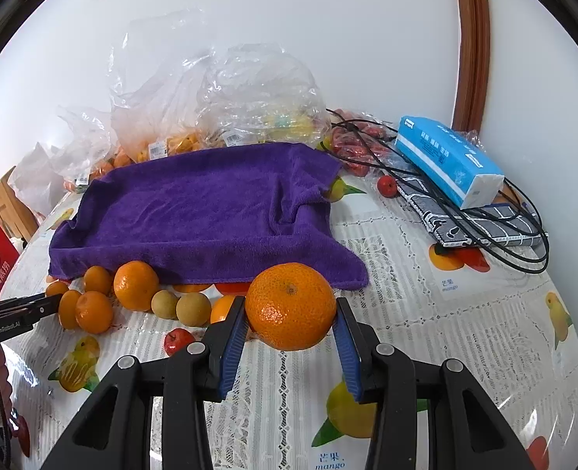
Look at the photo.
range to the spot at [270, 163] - 331 mm
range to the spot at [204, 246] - 183 mm
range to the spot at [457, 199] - 235 mm
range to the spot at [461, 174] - 219 mm
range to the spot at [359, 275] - 191 mm
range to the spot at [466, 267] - 188 mm
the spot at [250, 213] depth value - 260 mm
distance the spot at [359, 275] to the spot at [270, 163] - 213 mm
